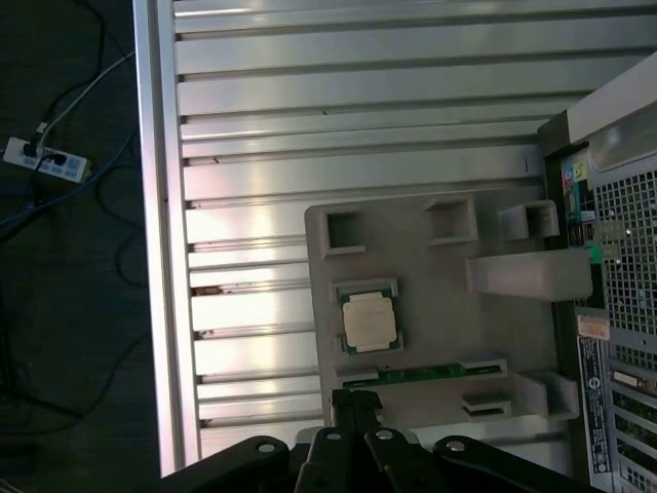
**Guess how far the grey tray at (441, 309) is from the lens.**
Maybe 36.6cm.

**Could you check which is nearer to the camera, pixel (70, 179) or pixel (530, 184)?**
Pixel (530, 184) sits closer.

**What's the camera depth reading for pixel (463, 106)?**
Close to 38.1cm.

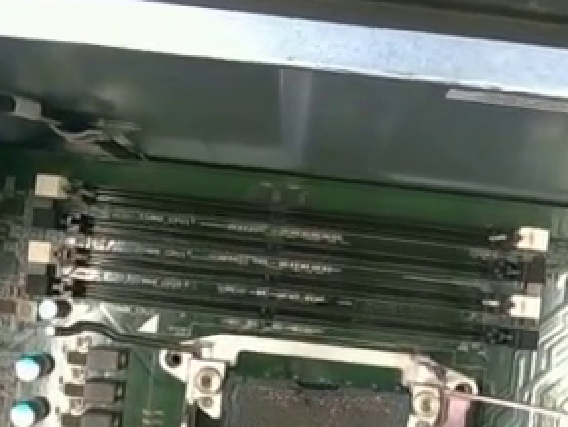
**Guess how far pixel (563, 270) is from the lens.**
Maybe 25.4cm.

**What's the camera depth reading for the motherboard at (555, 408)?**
Close to 24.9cm.

